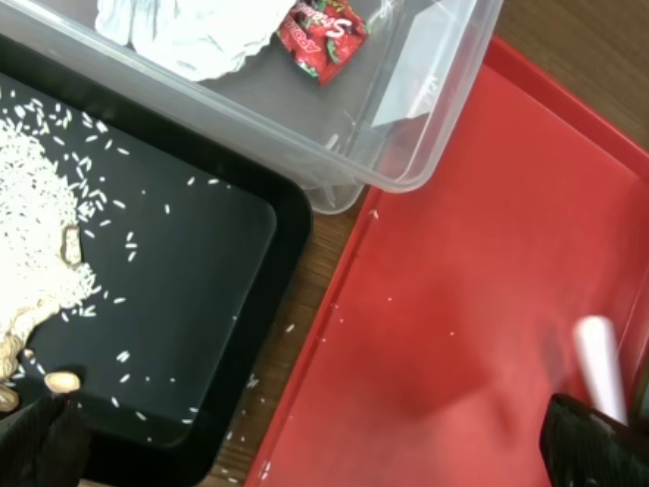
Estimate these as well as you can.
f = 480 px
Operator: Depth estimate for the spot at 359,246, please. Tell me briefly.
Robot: That's 32.9 cm.
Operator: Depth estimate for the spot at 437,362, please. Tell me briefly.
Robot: That's 35.4 cm.
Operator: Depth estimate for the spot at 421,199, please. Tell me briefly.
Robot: That's 34.6 cm.
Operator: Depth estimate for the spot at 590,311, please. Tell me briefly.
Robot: That's 41.0 cm.
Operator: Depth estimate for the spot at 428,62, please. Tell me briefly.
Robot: That's 26.9 cm.
